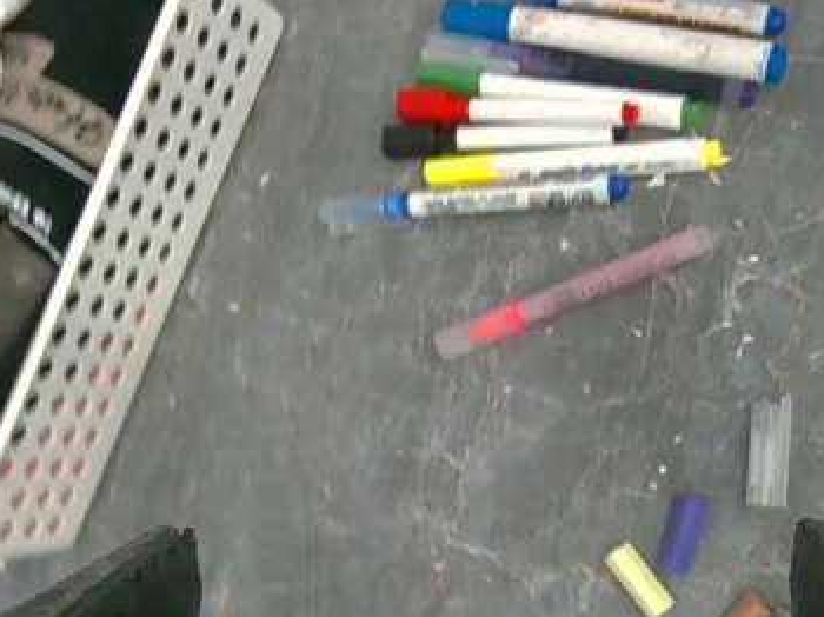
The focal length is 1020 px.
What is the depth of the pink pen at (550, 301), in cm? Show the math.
Real size ≈ 12.1 cm
Opposite edges: (436, 349), (710, 236)
Size in the image = sqrt((710 - 436)^2 + (349 - 236)^2) = 296 px
Distance from the camera = focal length * real size / size in the image = 1020 * 12.1 / 296 = 41.7 cm
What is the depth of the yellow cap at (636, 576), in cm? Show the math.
Real size ≈ 3.1 cm
Opposite edges: (616, 550), (665, 614)
Size in the image = sqrt((665 - 616)^2 + (614 - 550)^2) = 81 px
Distance from the camera = focal length * real size / size in the image = 1020 * 3.1 / 81 = 39.0 cm
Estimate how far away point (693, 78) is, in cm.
40.2
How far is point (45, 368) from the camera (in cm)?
40.9
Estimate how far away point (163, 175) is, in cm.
42.3
